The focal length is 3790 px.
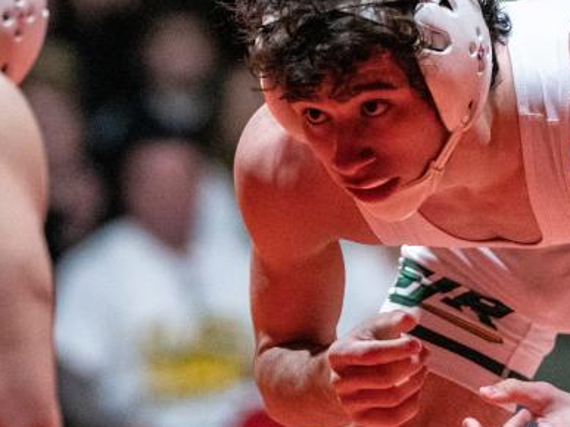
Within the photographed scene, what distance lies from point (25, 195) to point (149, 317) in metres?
7.60

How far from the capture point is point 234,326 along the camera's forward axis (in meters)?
12.1

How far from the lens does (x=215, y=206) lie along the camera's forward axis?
12.8m

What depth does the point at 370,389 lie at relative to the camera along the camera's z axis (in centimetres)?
531

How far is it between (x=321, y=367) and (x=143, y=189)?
673 cm

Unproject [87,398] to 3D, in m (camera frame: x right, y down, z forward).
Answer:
(-0.64, 0.60, 12.23)

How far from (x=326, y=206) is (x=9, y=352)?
146cm

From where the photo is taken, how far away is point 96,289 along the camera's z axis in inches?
485

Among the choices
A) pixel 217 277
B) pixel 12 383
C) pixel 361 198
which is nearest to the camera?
pixel 12 383

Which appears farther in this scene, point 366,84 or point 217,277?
point 217,277

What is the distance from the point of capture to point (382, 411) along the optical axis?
17.6ft

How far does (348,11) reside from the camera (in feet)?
17.3

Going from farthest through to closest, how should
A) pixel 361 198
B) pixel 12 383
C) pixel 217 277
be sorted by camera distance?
1. pixel 217 277
2. pixel 361 198
3. pixel 12 383

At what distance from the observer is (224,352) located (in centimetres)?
1208

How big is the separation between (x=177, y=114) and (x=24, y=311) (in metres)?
8.84

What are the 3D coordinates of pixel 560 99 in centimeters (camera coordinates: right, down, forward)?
(39, -16, 543)

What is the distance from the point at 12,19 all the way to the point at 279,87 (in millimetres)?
387

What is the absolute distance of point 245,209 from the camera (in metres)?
6.02

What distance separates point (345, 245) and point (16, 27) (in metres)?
7.22

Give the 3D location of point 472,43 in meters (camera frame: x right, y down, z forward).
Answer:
(0.26, -0.24, 5.34)

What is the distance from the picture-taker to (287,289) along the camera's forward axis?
6108 mm

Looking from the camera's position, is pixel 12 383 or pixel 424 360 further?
pixel 424 360

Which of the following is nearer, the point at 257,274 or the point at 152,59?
the point at 257,274
